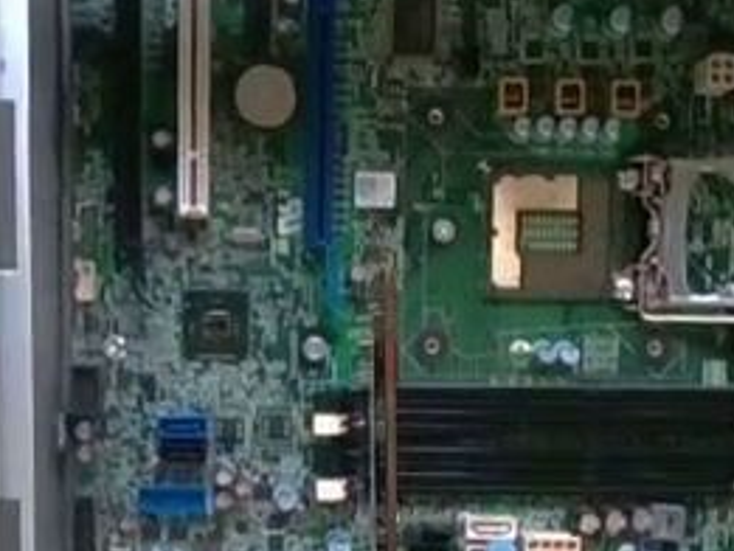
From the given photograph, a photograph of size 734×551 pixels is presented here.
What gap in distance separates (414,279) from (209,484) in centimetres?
9.6

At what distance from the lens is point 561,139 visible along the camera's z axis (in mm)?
378

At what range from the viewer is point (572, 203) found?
0.38m

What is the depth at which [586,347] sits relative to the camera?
0.38 meters

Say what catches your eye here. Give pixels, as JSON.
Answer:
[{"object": "thin strip", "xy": [389, 487]}]

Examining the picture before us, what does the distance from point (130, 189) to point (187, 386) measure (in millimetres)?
66

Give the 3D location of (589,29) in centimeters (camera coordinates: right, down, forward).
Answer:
(7.2, -7.9, 38.1)

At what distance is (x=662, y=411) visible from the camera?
14.62 inches

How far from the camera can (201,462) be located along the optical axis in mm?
361

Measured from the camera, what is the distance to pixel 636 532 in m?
0.37

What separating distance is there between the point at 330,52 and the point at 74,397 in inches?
5.42

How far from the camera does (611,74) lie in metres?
0.38

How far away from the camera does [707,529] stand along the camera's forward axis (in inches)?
14.80

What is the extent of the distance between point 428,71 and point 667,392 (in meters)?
0.13

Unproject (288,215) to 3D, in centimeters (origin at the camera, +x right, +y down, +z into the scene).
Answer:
(-2.6, -1.9, 37.0)
